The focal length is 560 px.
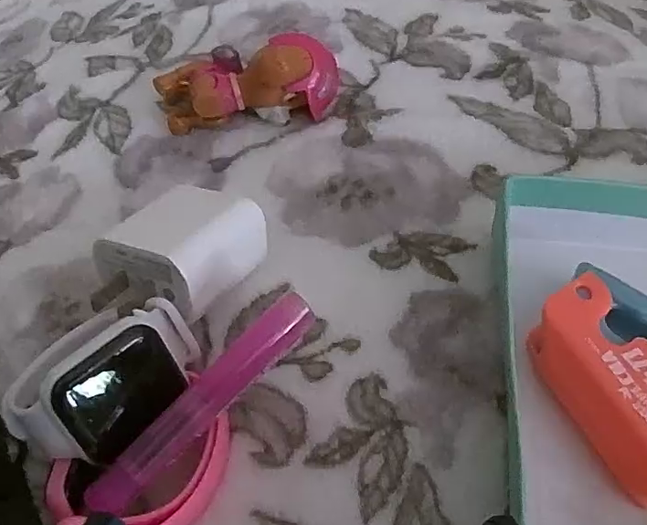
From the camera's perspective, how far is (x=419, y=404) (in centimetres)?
16.7

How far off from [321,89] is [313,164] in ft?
0.111

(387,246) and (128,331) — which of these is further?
(387,246)

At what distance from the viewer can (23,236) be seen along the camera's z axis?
22.4 centimetres

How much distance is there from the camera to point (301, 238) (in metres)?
0.207

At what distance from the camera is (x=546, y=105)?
244 millimetres

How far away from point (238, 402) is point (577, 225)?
0.132 meters

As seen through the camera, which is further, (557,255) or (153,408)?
(557,255)

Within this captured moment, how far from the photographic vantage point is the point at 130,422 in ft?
0.476

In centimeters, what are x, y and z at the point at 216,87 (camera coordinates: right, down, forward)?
(-4.4, -7.6, 23.0)

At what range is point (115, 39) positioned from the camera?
314 mm

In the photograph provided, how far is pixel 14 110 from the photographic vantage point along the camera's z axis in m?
0.285

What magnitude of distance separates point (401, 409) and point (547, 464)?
0.158 ft

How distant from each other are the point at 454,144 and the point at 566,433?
0.127 metres

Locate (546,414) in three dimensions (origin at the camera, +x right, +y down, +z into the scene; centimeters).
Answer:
(6.9, 4.4, 15.8)

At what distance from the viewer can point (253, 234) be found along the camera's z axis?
0.187m

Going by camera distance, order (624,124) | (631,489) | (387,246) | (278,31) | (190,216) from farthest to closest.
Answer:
(278,31) > (624,124) > (387,246) > (190,216) > (631,489)

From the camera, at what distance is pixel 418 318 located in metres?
0.184

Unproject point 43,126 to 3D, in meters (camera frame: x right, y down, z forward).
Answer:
(-0.146, -0.078, 0.269)

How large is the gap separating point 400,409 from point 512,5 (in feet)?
0.852

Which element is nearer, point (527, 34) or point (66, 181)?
point (66, 181)

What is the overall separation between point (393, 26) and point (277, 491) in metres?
0.245

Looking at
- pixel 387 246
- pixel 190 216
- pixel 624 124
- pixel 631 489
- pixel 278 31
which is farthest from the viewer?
pixel 278 31
